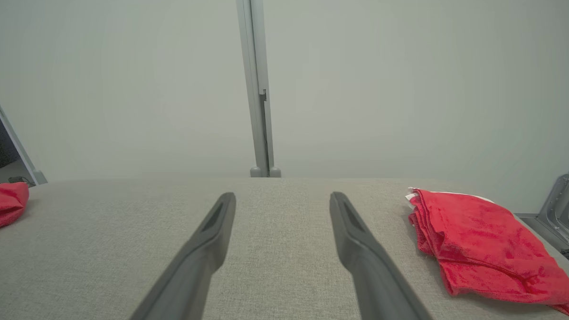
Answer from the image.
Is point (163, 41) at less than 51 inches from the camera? yes
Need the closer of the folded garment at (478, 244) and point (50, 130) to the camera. folded garment at (478, 244)
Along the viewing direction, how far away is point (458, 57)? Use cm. 64.2
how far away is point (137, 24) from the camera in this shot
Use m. 0.690
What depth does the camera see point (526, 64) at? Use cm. 62.5
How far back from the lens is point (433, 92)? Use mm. 684
